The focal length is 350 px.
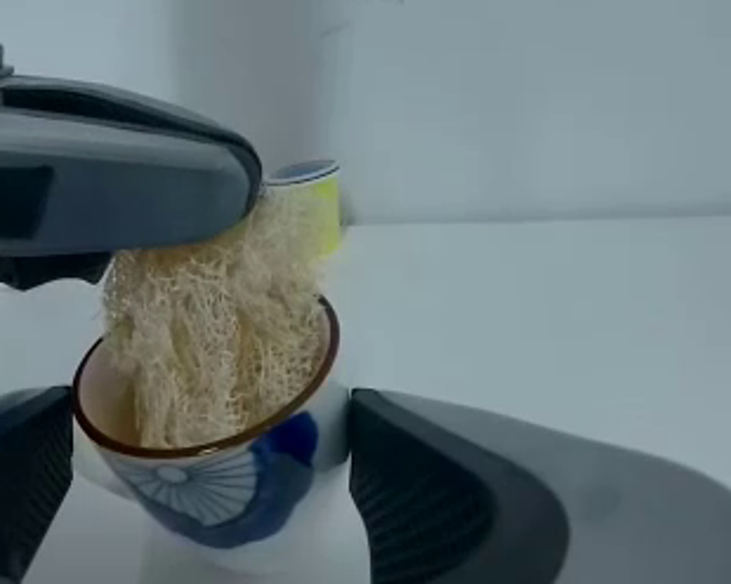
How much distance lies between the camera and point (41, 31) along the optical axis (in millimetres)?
356

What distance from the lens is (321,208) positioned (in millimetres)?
326

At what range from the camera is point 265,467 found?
0.079m

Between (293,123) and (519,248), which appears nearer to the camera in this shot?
(519,248)

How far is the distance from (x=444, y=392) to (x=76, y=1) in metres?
0.705

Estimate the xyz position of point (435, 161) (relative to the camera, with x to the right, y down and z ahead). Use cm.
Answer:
(7.3, -12.4, 35.3)

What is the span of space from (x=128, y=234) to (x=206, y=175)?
2.2 cm

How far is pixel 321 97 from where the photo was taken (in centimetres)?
34.3

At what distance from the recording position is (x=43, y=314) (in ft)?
0.934

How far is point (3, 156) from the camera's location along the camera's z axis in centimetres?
4.0

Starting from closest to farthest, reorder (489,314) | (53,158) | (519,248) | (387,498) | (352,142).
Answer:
(53,158), (387,498), (489,314), (519,248), (352,142)

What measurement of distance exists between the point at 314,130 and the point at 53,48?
561 mm

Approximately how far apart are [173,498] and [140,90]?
0.539 metres

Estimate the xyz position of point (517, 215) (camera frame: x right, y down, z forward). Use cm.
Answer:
(15.0, -6.9, 35.9)

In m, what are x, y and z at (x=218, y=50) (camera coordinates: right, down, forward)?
(-0.154, -0.286, 0.332)

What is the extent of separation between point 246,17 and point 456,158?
0.271 m

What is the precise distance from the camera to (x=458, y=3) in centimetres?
26.5

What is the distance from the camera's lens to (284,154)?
15.41 inches

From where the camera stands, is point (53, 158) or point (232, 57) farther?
point (232, 57)

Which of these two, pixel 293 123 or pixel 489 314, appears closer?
pixel 489 314

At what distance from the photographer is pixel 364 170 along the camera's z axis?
0.377 meters

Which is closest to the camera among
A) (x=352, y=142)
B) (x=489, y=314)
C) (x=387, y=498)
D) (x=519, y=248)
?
(x=387, y=498)

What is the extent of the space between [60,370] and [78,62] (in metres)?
0.543
